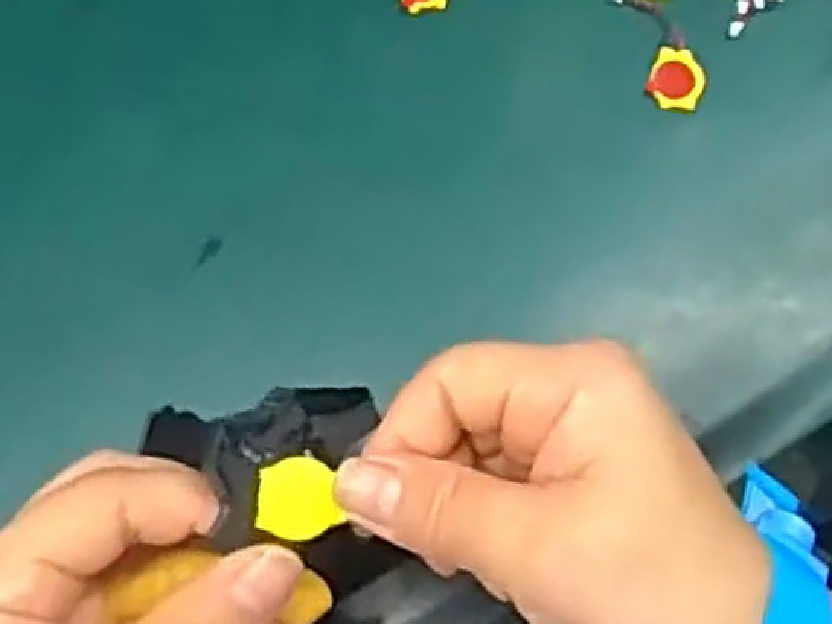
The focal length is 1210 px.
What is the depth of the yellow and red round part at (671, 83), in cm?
45.6
